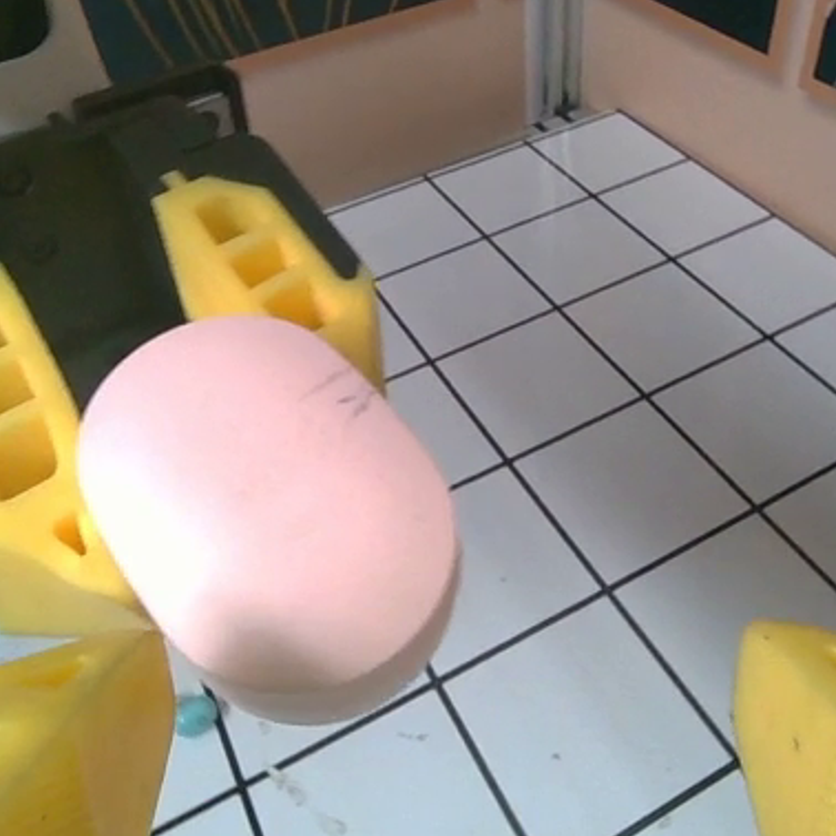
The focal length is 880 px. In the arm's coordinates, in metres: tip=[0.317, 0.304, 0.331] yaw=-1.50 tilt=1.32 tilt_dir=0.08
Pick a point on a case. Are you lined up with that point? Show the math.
Case: at (268, 509)
Going straight down, the gripper lands: below the picture
Offset right in the picture ~ -0.021 m
Offset up in the picture ~ 0.018 m
Picture right, in the arm's axes = (cos(yaw), sin(yaw)) = (cos(-1.50), sin(-1.50)) = (0.071, -0.997)
Picture up, in the arm's axes = (-sin(yaw), cos(yaw)) = (0.997, 0.071)
Move = offset right * picture right + offset up * picture up = -0.021 * (0.071, -0.997) + 0.018 * (0.997, 0.071) = (0.016, 0.022) m
New position = tip + move = (0.317, 0.304) + (0.016, 0.022) = (0.333, 0.326) m
Length of the move = sqrt(0.016**2 + 0.022**2) = 0.027 m
Lined up (within 0.02 m)? 0.027 >= 0.02, so no
